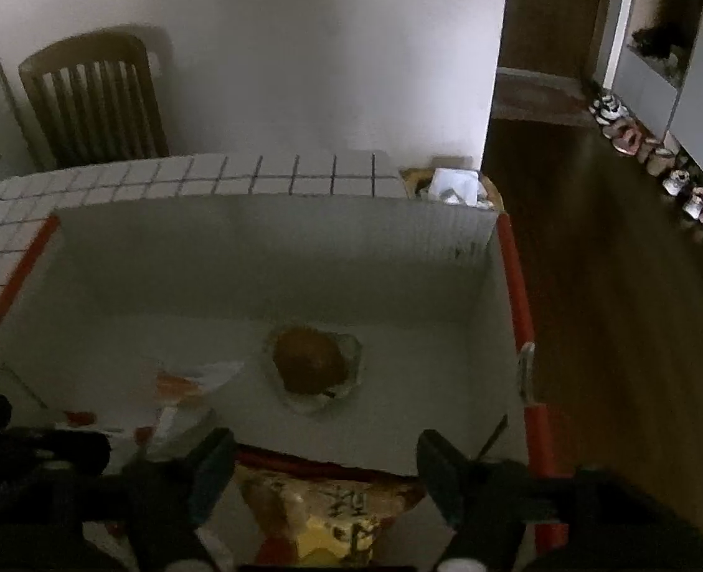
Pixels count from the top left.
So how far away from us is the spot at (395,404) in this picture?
~27.4cm
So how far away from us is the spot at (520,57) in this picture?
~233.0cm
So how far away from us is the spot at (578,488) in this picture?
~7.5cm
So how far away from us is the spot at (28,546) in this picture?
~4.8cm
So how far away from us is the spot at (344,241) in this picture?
~26.3cm
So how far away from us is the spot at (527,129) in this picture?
~201.2cm
